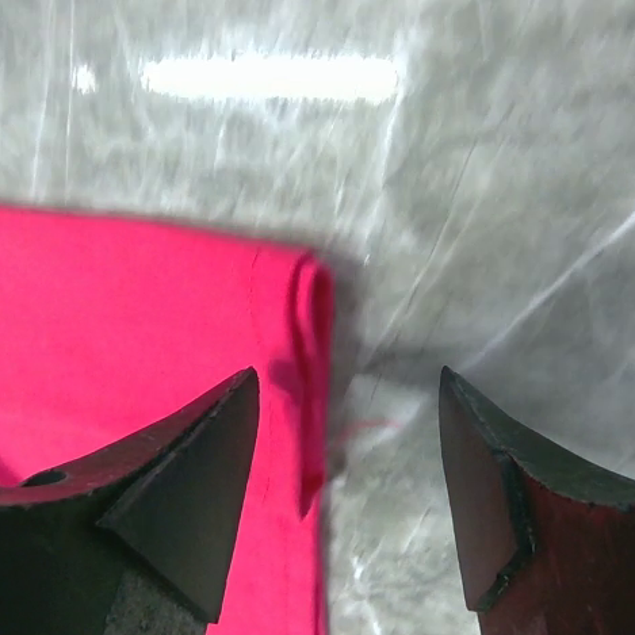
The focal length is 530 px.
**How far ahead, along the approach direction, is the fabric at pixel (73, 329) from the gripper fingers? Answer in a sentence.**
Along where the gripper points, the separation between its tips and the fabric is 1.4 inches.

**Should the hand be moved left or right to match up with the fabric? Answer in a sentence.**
With respect to the fingers, the fabric is located on the left.

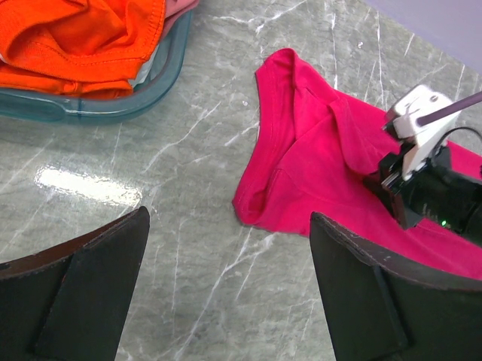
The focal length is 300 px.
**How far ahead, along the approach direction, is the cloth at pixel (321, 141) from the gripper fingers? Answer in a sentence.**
Along where the gripper points, the separation between its tips and the cloth at pixel (321, 141) is 9.0 inches.

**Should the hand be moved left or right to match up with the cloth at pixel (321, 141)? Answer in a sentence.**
With respect to the fingers, the cloth at pixel (321, 141) is located on the right.

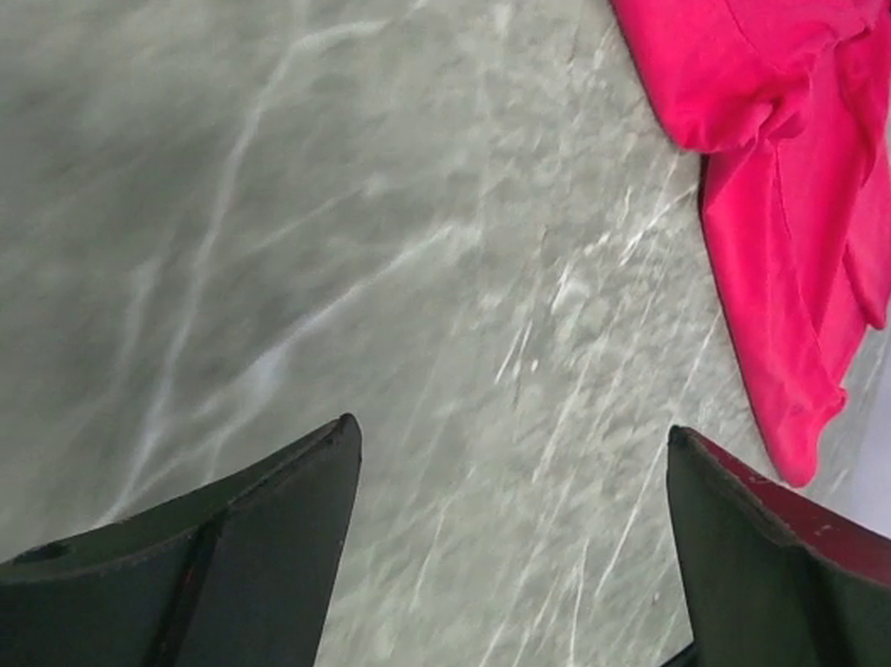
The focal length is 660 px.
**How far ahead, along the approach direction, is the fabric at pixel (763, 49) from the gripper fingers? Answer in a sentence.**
Along where the gripper points, the separation between its tips and the fabric is 9.9 inches.

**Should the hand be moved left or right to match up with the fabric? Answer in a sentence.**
With respect to the fingers, the fabric is located on the right.

